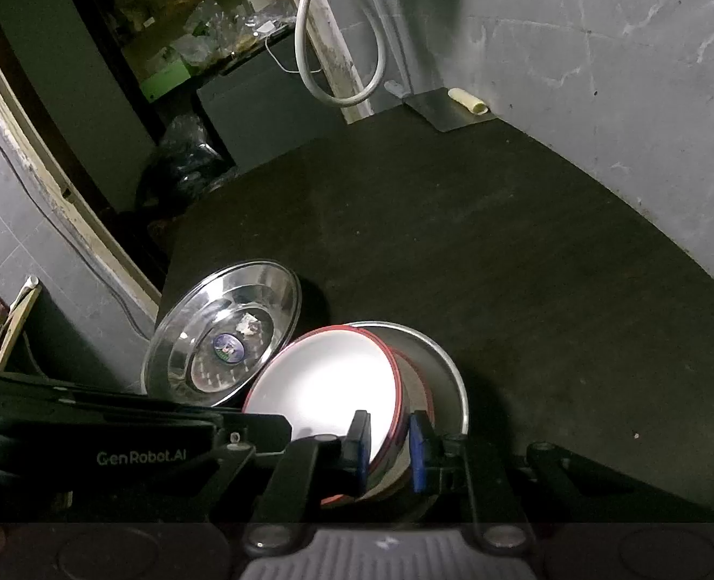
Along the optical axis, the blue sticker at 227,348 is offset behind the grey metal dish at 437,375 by 15 centimetres.
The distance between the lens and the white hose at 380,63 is 71 centimetres.
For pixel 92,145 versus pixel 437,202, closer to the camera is pixel 437,202.
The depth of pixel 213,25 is 161 centimetres.
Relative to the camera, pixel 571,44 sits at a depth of 26 centimetres.
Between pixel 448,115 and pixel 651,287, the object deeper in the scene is pixel 448,115.
